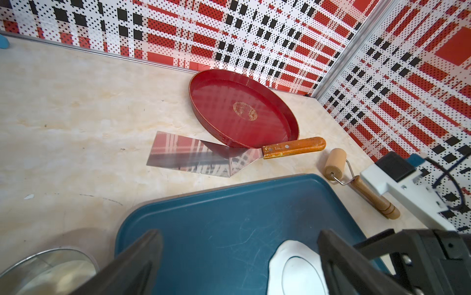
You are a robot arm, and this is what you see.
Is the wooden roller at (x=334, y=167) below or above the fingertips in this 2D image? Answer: Above.
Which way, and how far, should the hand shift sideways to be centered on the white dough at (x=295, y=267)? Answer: Right 7.6 cm.
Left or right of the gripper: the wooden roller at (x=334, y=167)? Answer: Right.
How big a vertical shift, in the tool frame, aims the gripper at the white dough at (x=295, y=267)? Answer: Down 14.6 cm.
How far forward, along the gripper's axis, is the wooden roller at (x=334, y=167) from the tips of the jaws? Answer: About 25.3 cm.
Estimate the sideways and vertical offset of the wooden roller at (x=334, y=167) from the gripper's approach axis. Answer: Right 22.0 cm / down 12.4 cm.
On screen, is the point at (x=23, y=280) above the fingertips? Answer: No.
